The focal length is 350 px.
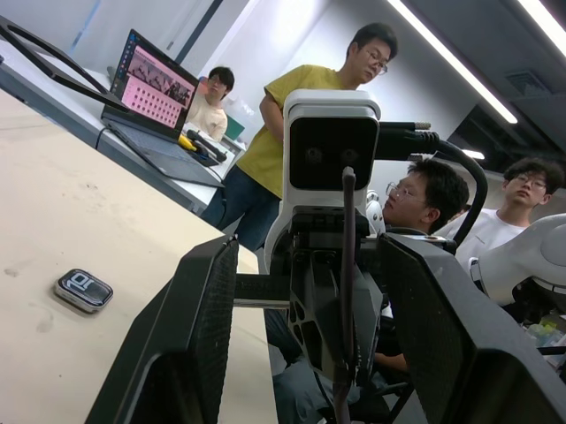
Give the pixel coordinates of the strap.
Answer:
(347, 265)

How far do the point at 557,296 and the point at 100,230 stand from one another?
42.9 cm

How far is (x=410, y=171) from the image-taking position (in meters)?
1.125

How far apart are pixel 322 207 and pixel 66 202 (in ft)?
1.132

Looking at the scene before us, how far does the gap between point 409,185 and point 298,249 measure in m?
1.016

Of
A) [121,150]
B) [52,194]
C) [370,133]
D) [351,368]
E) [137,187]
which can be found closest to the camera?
[351,368]

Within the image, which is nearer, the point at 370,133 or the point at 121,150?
the point at 370,133

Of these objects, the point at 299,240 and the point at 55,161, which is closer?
the point at 299,240

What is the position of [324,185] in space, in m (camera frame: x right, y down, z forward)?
(0.022, -0.014, 0.170)

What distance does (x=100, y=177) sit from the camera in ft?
1.691

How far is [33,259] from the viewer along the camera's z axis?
291 mm

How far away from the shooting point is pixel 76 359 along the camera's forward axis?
0.238 metres

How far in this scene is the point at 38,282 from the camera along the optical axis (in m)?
0.274

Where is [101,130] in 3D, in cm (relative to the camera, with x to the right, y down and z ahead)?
(-43.2, -20.2, 84.2)

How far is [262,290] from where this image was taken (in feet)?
0.599

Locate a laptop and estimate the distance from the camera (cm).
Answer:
(155,84), 98.4 cm

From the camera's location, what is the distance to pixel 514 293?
0.871 feet

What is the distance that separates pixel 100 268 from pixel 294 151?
265 mm

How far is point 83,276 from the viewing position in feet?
0.973
